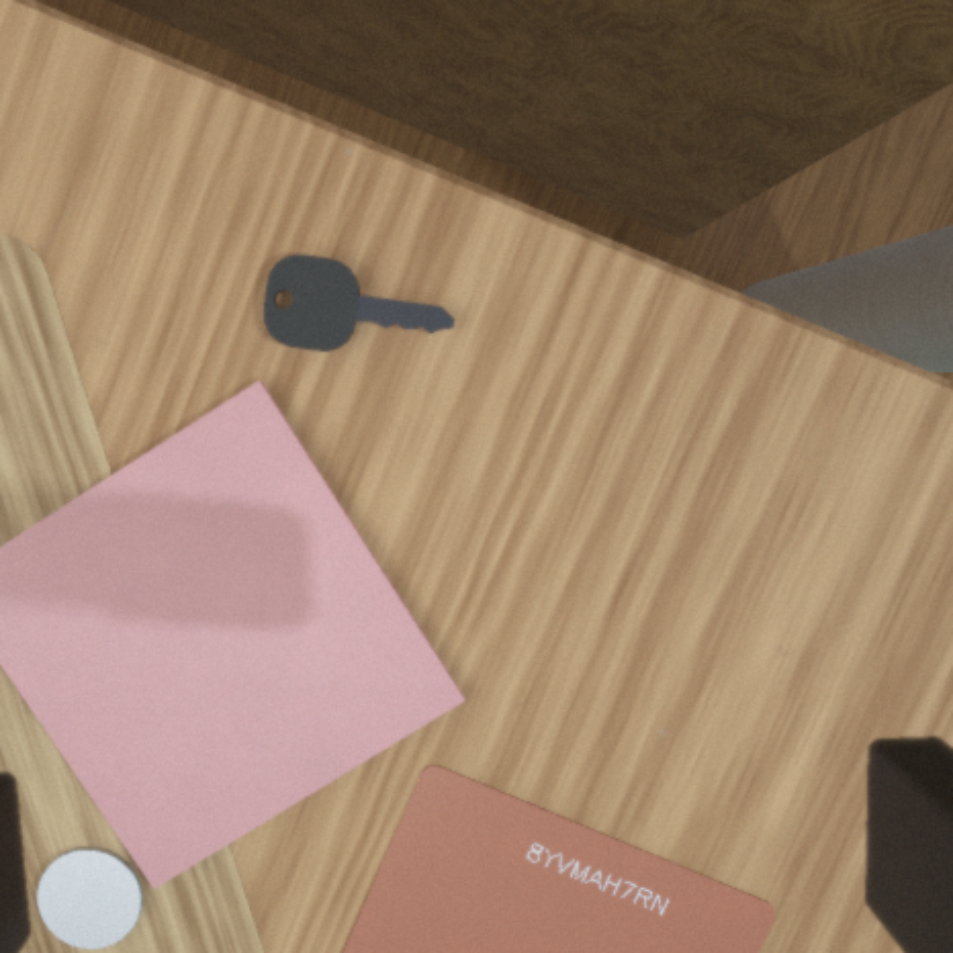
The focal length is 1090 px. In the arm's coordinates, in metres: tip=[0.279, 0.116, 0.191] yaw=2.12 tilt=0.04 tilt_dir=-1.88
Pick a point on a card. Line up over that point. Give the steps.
Card: pixel (538, 900)
Going straight down, the gripper lands at: (449, 623)
Gap right in the picture ≈ 0.017 m
Gap up in the picture ≈ -0.064 m
Picture right, in the arm's axes = (cos(yaw), sin(yaw)) = (cos(2.12), sin(2.12)) = (-0.522, 0.853)
Picture up, in the arm's axes = (-sin(yaw), cos(yaw)) = (-0.853, -0.522)
Move = gap right * picture right + gap up * picture up = 0.017 * (-0.522, 0.853) + (-0.064) * (-0.853, -0.522) = (0.046, 0.048) m
Target = tip + move = (0.279, 0.116) + (0.046, 0.048) = (0.325, 0.164) m
Distance to move = sqrt(0.046^2 + 0.048^2) = 0.066 m
Lined up before the move (within 0.02 m)? 0.066 >= 0.02, so no
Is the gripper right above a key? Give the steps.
Key: pixel (334, 305)
Going straight down, the gripper lands at: (449, 623)
Gap right in the picture ≈ -0.022 m
Gap up in the picture ≈ 0.070 m
Picture right, in the arm's axes = (cos(yaw), sin(yaw)) = (cos(2.12), sin(2.12)) = (-0.522, 0.853)
Picture up, in the arm's axes = (-sin(yaw), cos(yaw)) = (-0.853, -0.522)
Move = gap right * picture right + gap up * picture up = -0.022 * (-0.522, 0.853) + 0.070 * (-0.853, -0.522) = (-0.048, -0.055) m
Target = tip + move = (0.279, 0.116) + (-0.048, -0.055) = (0.231, 0.061) m
Distance to move = sqrt((-0.048)^2 + (-0.055)^2) = 0.073 m
Lined up (within 0.02 m)? 0.073 >= 0.02, so no
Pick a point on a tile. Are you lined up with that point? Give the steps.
Tile: pixel (207, 637)
Going straight down, the gripper lands at: (449, 623)
Gap right in the picture ≈ -0.054 m
Gap up in the picture ≈ -0.001 m
Picture right, in the arm's axes = (cos(yaw), sin(yaw)) = (cos(2.12), sin(2.12)) = (-0.522, 0.853)
Picture up, in the arm's axes = (-sin(yaw), cos(yaw)) = (-0.853, -0.522)
Move = gap right * picture right + gap up * picture up = -0.054 * (-0.522, 0.853) + (-0.001) * (-0.853, -0.522) = (0.029, -0.046) m
Target = tip + move = (0.279, 0.116) + (0.029, -0.046) = (0.308, 0.070) m
Distance to move = sqrt(0.029^2 + (-0.046)^2) = 0.054 m
Lined up (within 0.02 m)? 0.054 >= 0.02, so no
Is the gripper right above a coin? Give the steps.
Coin: pixel (91, 896)
Going straight down, the gripper lands at: (449, 623)
Gap right in the picture ≈ -0.083 m
Gap up in the picture ≈ -0.059 m
Picture right, in the arm's axes = (cos(yaw), sin(yaw)) = (cos(2.12), sin(2.12)) = (-0.522, 0.853)
Picture up, in the arm's axes = (-sin(yaw), cos(yaw)) = (-0.853, -0.522)
Move = gap right * picture right + gap up * picture up = -0.083 * (-0.522, 0.853) + (-0.059) * (-0.853, -0.522) = (0.094, -0.040) m
Target = tip + move = (0.279, 0.116) + (0.094, -0.040) = (0.373, 0.076) m
Distance to move = sqrt(0.094^2 + (-0.040)^2) = 0.102 m
Lined up (within 0.02 m)? 0.102 >= 0.02, so no
